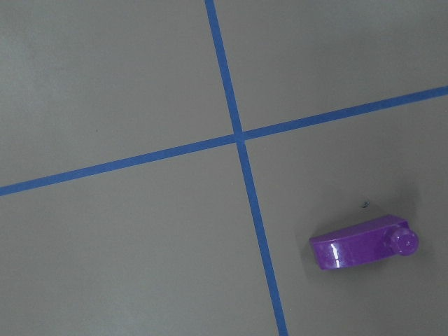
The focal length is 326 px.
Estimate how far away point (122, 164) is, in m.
0.391
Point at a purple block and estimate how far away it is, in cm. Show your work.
Position in the image: (364, 242)
Opposite edges: (360, 223), (369, 263)
Size in pixels = sqrt((369 - 360)^2 + (263 - 223)^2) = 41 px
Real size: about 4.4 cm
Distance from the camera = focal length * real size / size in pixels = 326 * 4.4 / 41 = 35.0 cm
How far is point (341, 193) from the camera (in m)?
0.377
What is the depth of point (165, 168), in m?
0.389
